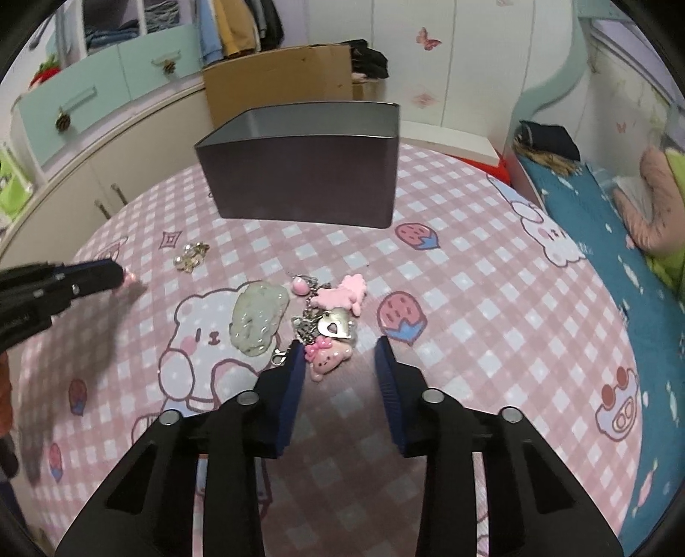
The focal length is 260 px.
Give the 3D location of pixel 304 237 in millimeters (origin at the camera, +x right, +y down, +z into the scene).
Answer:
(-23, -34, 183)

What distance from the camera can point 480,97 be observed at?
0.97 m

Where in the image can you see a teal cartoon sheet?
[600,223]

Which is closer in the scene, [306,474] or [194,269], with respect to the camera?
[306,474]

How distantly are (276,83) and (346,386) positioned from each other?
0.85m

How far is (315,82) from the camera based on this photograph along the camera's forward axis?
602 mm

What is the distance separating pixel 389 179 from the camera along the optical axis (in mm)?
153

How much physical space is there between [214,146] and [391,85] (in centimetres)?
139.7

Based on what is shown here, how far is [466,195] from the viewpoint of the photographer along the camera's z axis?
20.9cm

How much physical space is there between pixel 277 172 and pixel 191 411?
15.3 cm

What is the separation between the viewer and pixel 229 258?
175 mm

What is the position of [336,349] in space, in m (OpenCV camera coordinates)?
(-0.001, 0.030, 0.122)

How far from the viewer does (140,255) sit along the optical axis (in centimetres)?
18.7

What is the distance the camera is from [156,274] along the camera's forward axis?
17.1 cm

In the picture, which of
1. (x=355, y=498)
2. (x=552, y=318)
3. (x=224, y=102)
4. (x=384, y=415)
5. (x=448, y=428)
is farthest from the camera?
(x=224, y=102)

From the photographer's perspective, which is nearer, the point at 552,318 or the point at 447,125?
the point at 552,318

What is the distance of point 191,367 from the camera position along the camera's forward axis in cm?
12.6

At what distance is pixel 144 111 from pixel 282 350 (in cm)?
89.6
